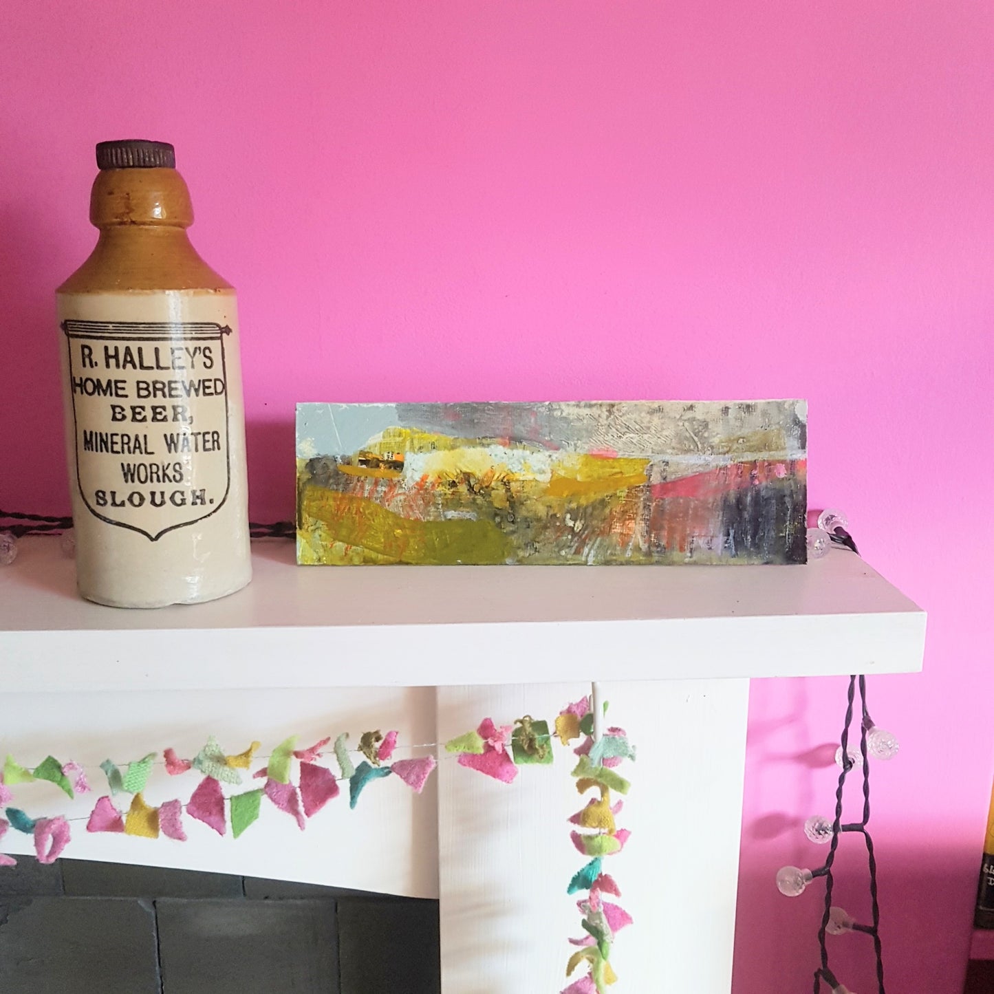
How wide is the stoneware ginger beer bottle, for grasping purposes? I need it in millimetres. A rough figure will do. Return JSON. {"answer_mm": 74}
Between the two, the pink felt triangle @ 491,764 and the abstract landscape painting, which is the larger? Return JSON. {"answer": "abstract landscape painting"}
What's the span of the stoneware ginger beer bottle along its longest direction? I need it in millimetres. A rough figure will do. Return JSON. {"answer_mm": 196}
